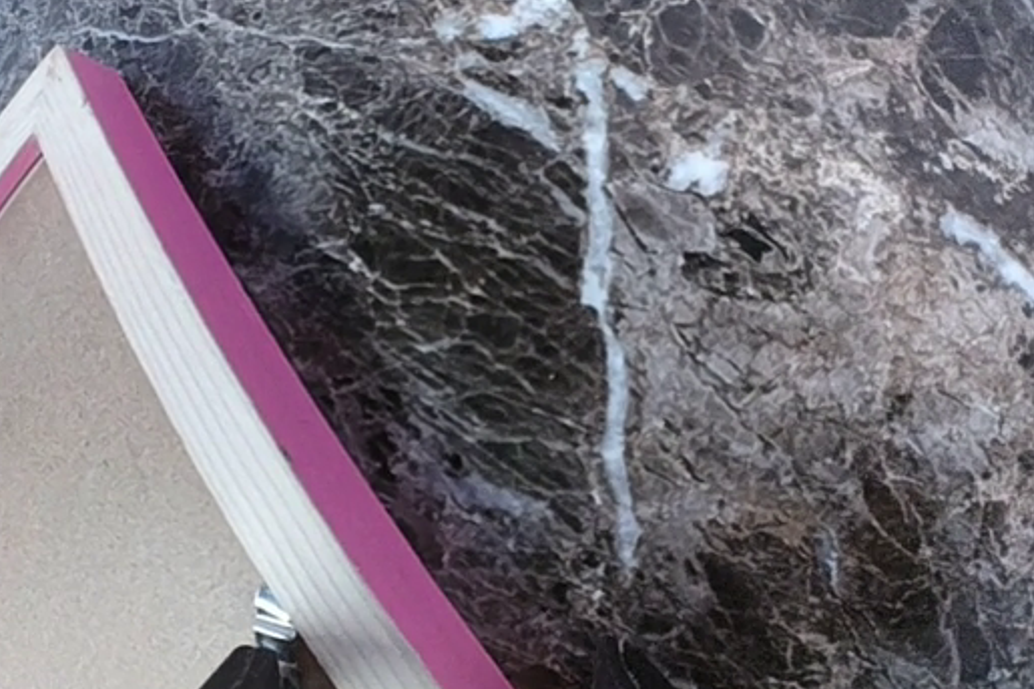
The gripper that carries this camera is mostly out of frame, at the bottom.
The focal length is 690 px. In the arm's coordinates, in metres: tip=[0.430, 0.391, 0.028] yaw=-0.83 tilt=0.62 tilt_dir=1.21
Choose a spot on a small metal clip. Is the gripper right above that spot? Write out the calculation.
Small metal clip: pixel (276, 631)
Where the gripper would land: (436, 680)
Error right in the image ≈ -0.026 m
Error up in the image ≈ 0.006 m
Image right, in the arm's axes = (cos(yaw), sin(yaw)) = (cos(-0.83), sin(-0.83)) = (0.675, -0.738)
Image up, in the arm's axes = (-sin(yaw), cos(yaw)) = (0.738, 0.675)
Move = error right · image right + error up · image up = -0.026 · (0.675, -0.738) + 0.006 · (0.738, 0.675) = (-0.013, 0.023) m
Goal = tip + move = (0.430, 0.391) + (-0.013, 0.023) = (0.417, 0.414) m
Distance to move = √((-0.013)² + 0.023²) = 0.026 m
Lined up (within 0.02 m)? 0.026 ≥ 0.02, so no
